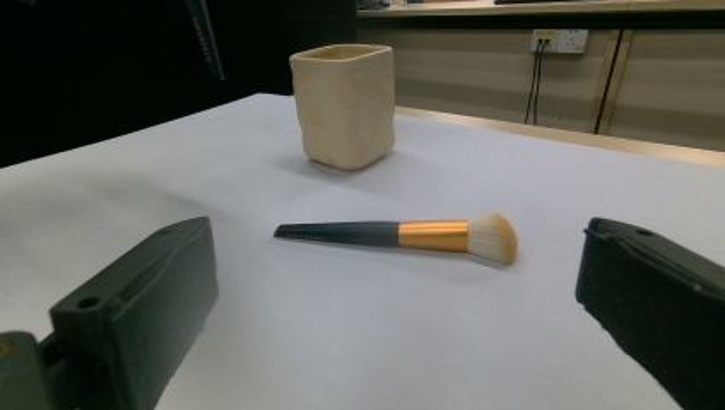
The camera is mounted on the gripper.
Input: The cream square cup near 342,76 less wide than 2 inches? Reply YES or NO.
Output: NO
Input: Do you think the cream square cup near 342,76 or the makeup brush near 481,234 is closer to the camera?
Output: The makeup brush
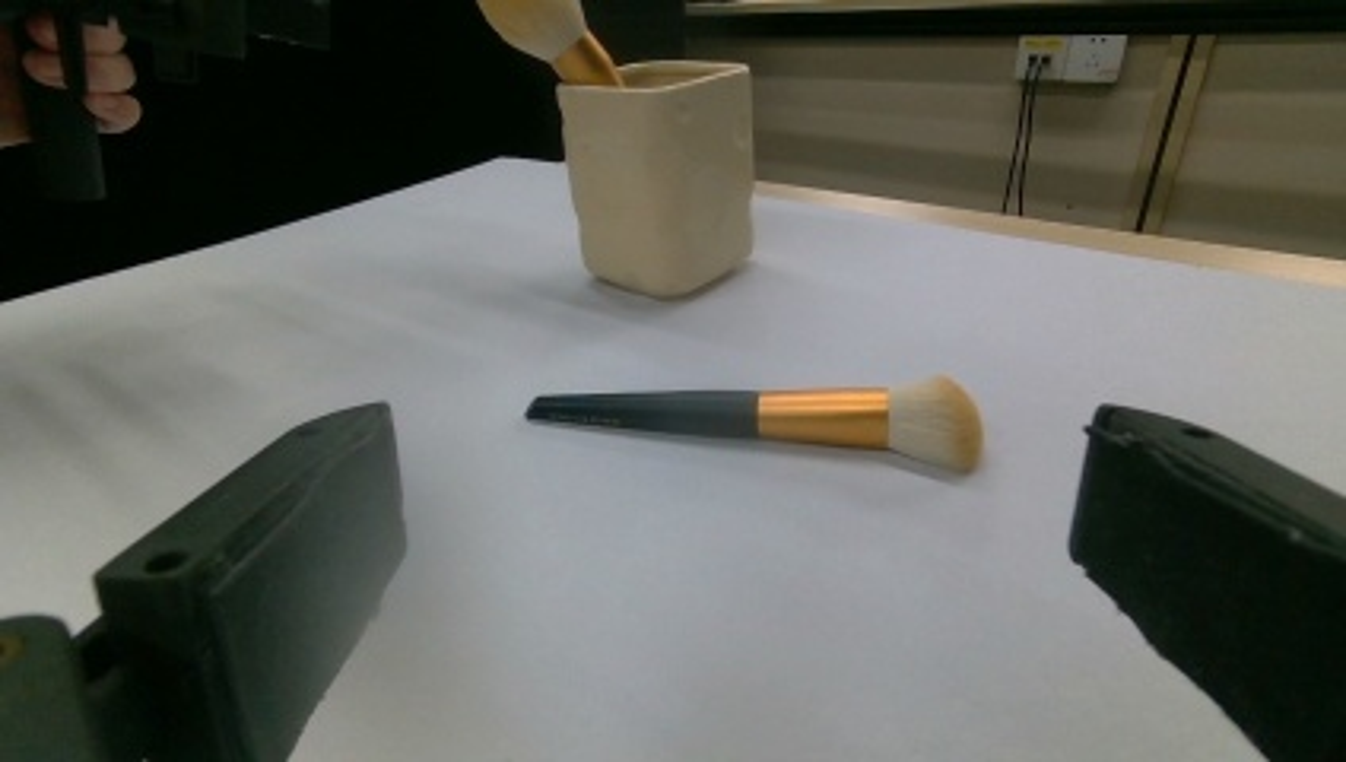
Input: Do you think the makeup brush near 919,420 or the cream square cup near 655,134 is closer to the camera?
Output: The makeup brush
